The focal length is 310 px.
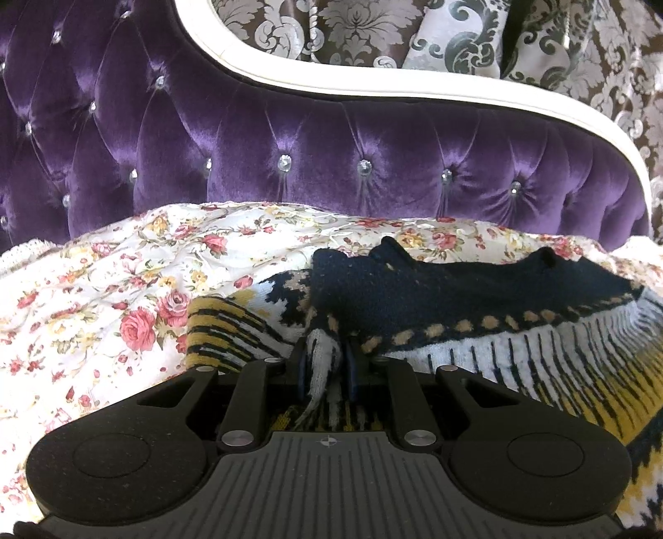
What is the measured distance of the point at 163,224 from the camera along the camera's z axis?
0.26 meters

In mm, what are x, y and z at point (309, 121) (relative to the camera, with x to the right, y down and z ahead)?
(-19, -168, 304)

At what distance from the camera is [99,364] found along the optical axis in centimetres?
11.6

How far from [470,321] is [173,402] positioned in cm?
13.4

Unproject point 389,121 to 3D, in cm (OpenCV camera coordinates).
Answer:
(6.7, -16.8, 29.9)

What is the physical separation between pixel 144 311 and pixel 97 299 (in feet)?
0.21

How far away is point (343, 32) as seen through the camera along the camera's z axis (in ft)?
1.00

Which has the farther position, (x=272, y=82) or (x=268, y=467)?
(x=272, y=82)

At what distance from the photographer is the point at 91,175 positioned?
0.901 ft

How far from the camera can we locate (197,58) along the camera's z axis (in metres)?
0.27

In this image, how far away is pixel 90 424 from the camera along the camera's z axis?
53 mm

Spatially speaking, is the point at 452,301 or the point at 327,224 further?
the point at 327,224

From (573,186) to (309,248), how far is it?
35.5 centimetres

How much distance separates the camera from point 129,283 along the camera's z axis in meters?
0.19

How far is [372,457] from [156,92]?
14.92 inches

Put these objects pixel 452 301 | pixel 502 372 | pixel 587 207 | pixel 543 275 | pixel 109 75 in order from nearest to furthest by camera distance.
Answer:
pixel 502 372 < pixel 452 301 < pixel 543 275 < pixel 109 75 < pixel 587 207

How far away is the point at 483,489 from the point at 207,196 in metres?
0.35

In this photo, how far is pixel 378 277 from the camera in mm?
171

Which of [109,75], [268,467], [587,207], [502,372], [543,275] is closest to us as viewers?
[268,467]

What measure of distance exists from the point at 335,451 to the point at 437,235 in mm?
237

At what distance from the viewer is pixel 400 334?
0.14m

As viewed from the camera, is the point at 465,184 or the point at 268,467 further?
the point at 465,184

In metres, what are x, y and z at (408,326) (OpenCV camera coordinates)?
(0.038, 0.023, 0.142)
